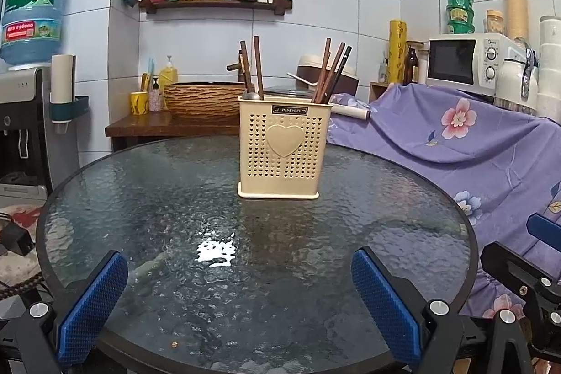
Between the microwave at pixel (463, 61) and the brown chopstick at pixel (257, 49), the one more in the foreground is the brown chopstick.
The span of the cream perforated utensil holder at pixel (282, 131) from edge to edge is 130 millimeters.
The straight-line distance between the microwave at pixel (463, 61) and the cream perforated utensil holder at pixel (282, 131) is 985 millimeters.
